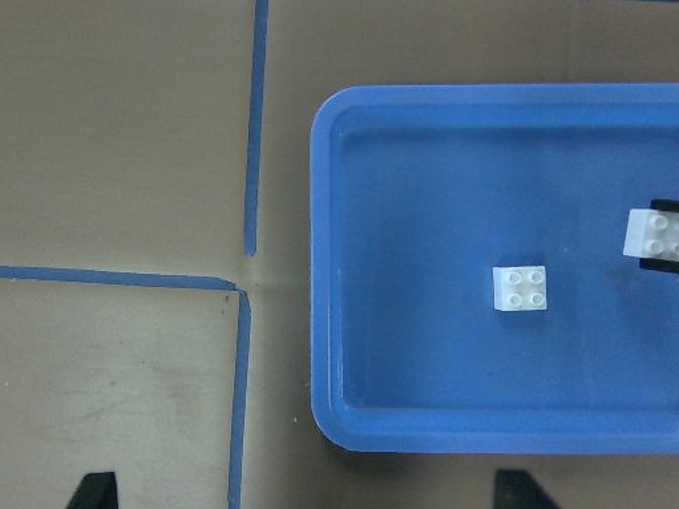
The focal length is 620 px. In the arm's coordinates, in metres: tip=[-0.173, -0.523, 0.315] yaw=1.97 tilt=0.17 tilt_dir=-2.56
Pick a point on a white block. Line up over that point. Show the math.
White block: pixel (518, 286)
Going straight down, the gripper lands at: (294, 350)
Gap right in the picture ≈ 0.166 m
Gap up in the picture ≈ 0.046 m
Picture right, in the arm's axes = (cos(yaw), sin(yaw)) = (cos(1.97), sin(1.97)) = (-0.389, 0.921)
Picture up, in the arm's axes = (-sin(yaw), cos(yaw)) = (-0.921, -0.389)
Move = gap right × picture right + gap up × picture up = 0.166 × (-0.389, 0.921) + 0.046 × (-0.921, -0.389) = (-0.107, 0.135) m
Goal = tip + move = (-0.173, -0.523) + (-0.107, 0.135) = (-0.280, -0.388) m
Distance to move = √((-0.107)² + 0.135²) = 0.172 m
Lined up already (within 0.02 m)? 0.172 ≥ 0.02, so no
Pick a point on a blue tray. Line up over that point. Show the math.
Blue tray: pixel (441, 184)
Going straight down, the gripper lands at: (294, 350)
Gap right in the picture ≈ 0.117 m
Gap up in the picture ≈ 0.126 m
Picture right, in the arm's axes = (cos(yaw), sin(yaw)) = (cos(1.97), sin(1.97)) = (-0.389, 0.921)
Picture up, in the arm's axes = (-sin(yaw), cos(yaw)) = (-0.921, -0.389)
Move = gap right × picture right + gap up × picture up = 0.117 × (-0.389, 0.921) + 0.126 × (-0.921, -0.389) = (-0.162, 0.059) m
Goal = tip + move = (-0.173, -0.523) + (-0.162, 0.059) = (-0.335, -0.464) m
Distance to move = √((-0.162)² + 0.059²) = 0.172 m
Lined up already (within 0.02 m)? 0.172 ≥ 0.02, so no
